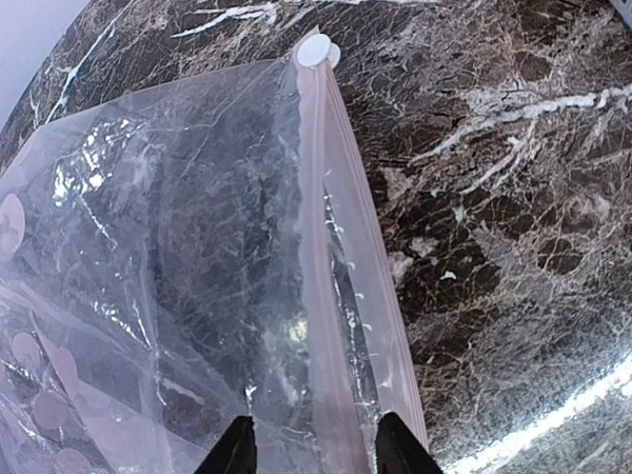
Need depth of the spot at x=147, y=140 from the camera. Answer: about 19.8 cm
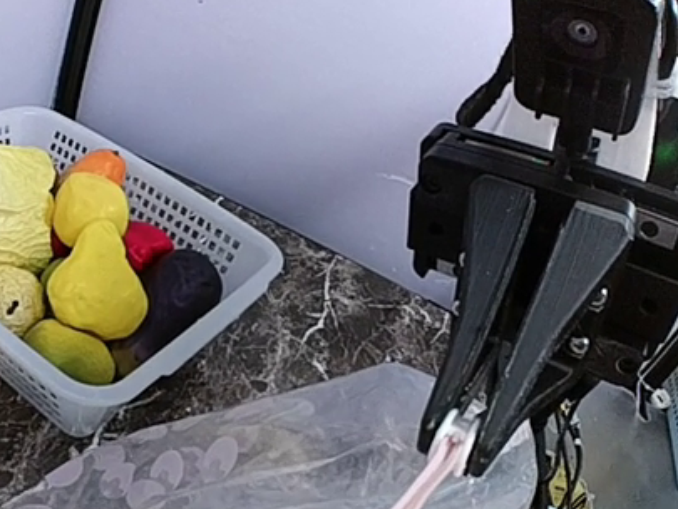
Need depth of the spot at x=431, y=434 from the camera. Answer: about 13.7 cm
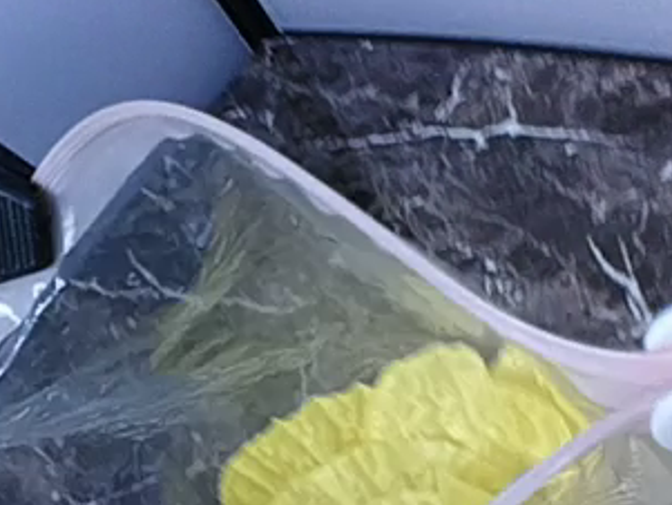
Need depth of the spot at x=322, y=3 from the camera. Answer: about 79.1 cm
